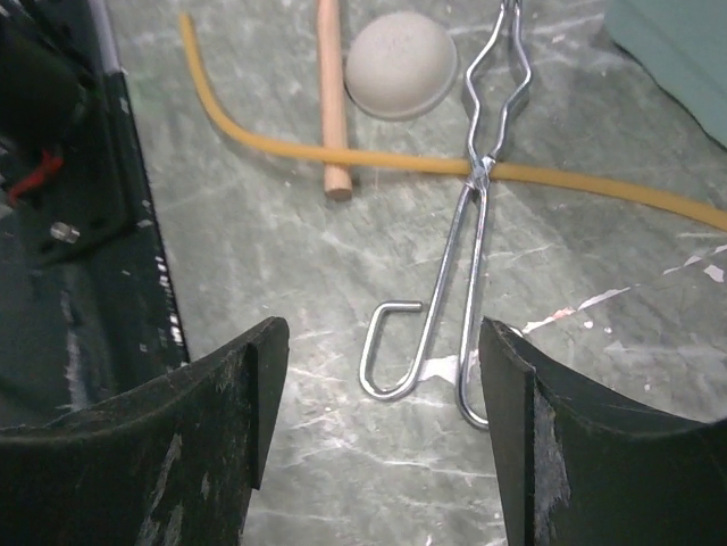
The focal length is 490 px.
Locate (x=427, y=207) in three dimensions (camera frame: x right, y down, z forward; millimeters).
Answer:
(34, -34, 254)

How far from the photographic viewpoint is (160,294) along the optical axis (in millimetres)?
284

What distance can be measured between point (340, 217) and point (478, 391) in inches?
4.51

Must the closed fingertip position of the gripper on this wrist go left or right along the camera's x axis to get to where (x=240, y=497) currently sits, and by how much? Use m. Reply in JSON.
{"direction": "left", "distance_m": 0.033}

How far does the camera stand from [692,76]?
0.227 m

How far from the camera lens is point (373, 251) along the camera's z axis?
0.256 meters

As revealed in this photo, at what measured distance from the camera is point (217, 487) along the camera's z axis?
0.098 meters

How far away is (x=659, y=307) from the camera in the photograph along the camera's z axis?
0.212m

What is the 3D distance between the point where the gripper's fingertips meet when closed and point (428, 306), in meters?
0.094

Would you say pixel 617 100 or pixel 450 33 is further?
pixel 450 33

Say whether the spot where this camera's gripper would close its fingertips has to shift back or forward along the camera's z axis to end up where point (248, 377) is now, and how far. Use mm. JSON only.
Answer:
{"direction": "back", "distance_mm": 34}

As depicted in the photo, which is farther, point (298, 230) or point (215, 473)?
point (298, 230)

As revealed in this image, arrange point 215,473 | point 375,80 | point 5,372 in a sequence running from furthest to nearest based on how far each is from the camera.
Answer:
point 5,372, point 375,80, point 215,473

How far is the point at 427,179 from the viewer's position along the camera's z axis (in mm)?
258

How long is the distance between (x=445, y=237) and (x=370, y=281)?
0.044 m

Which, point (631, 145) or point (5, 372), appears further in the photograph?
point (5, 372)

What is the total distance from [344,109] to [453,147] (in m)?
0.065

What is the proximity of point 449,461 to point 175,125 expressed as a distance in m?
0.251

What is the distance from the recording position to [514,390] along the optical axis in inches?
3.92

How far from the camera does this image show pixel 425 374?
234 mm

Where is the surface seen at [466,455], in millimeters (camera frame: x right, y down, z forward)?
(47, 83, 220)

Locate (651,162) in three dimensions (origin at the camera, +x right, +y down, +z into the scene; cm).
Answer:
(14.0, -5.4, 22.7)

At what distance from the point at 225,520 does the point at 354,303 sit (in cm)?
15.7

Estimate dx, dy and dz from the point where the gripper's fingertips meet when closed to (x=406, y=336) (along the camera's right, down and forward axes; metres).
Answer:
(0.015, 0.013, 0.092)

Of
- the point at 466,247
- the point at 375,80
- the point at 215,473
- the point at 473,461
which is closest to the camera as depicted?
the point at 215,473

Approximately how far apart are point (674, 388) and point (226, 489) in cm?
19.1

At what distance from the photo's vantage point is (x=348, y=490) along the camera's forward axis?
9.11 inches
